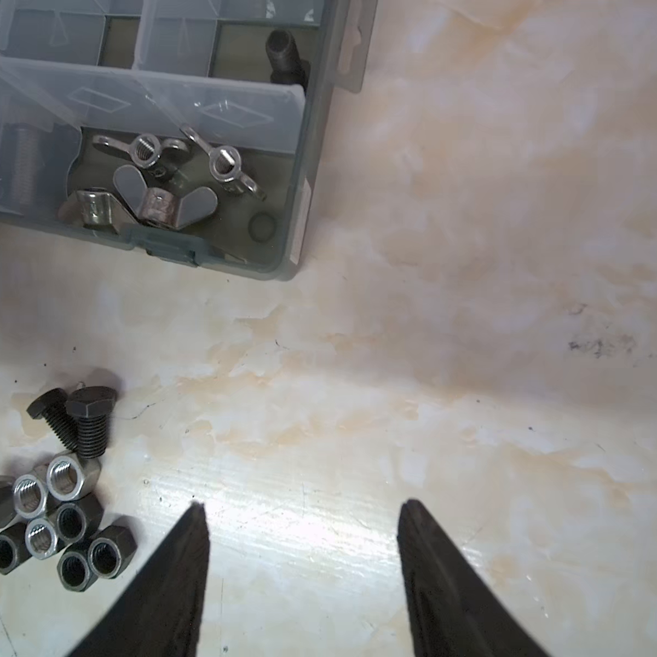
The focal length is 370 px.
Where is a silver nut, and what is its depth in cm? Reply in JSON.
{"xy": [71, 471], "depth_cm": 21.2}
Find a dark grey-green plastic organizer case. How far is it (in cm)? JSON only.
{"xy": [74, 69], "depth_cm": 15.5}
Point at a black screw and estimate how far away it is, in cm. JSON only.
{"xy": [49, 407], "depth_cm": 20.4}
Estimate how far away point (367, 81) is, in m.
0.191
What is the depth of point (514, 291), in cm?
17.3
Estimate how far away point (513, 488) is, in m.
0.170
